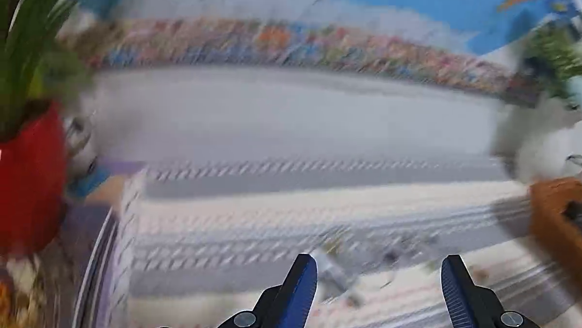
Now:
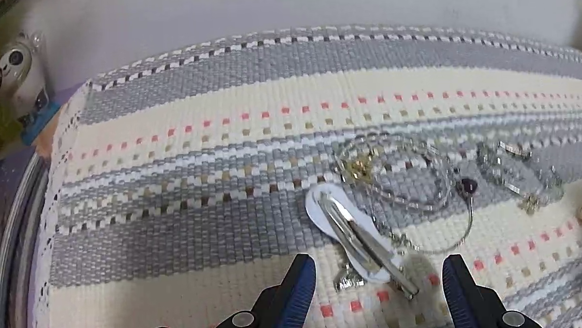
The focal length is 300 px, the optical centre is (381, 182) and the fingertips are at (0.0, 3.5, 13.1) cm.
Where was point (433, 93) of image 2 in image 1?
[376, 202]
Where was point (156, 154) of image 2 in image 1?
[195, 228]
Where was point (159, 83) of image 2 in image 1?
[198, 183]
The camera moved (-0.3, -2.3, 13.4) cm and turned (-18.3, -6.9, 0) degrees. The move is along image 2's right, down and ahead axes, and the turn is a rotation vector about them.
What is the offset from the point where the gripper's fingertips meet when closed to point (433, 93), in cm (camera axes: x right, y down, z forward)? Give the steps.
Match in image 1: (376, 202)
Lens distortion: too large to triangulate
Depth ≈ 21.0 cm
Right of the camera ≈ 3.8 cm
Down from the camera ≈ -6.5 cm
Offset = (right, down, depth) - fingertips = (3.8, -6.5, 21.0) - (0.0, 3.5, 13.1) = (3.8, -10.0, 7.9) cm
Between the fingers? no
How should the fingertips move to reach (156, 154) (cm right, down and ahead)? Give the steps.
Match in image 1: (195, 228)
Lens distortion: too large to triangulate
Depth ≈ 14.1 cm
Right of the camera ≈ -13.4 cm
Down from the camera ≈ -1.6 cm
Offset = (right, down, depth) - fingertips = (-13.4, -1.6, 14.1) - (0.0, 3.5, 13.1) = (-13.4, -5.1, 1.0) cm
Between the fingers? no
